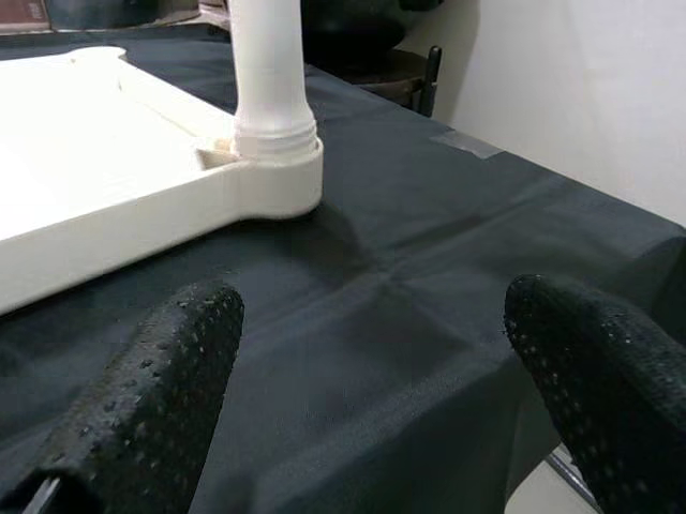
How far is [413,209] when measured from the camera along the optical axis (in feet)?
1.087

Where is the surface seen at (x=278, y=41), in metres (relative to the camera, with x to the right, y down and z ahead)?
(-0.039, -0.123, 0.248)

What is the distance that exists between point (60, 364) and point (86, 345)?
1.3 centimetres

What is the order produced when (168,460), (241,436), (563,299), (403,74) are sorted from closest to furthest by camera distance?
(168,460), (563,299), (241,436), (403,74)

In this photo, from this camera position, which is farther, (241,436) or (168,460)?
(241,436)

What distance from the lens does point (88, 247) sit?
226 mm

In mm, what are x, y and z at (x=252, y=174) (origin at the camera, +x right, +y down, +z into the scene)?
(-62, -54, 284)

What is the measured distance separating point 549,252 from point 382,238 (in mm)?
113

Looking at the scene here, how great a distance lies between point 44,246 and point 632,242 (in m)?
0.364

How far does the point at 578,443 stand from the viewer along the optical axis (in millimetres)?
74

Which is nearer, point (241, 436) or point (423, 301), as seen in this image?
point (241, 436)

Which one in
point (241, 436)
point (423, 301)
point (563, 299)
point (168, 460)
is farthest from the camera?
point (423, 301)

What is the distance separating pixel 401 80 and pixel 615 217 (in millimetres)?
487

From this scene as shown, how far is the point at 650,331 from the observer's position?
2.73 inches

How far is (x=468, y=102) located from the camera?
2.893 feet

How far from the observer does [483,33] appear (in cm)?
82.2

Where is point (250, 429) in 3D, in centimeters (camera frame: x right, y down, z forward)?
(-4.0, 7.2, 17.9)

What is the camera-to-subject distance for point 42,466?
0.165ft

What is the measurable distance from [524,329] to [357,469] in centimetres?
11.3

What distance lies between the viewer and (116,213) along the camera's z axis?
227 millimetres

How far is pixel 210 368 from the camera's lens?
0.078 meters

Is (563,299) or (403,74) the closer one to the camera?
(563,299)

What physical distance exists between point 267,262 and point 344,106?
32.1 centimetres
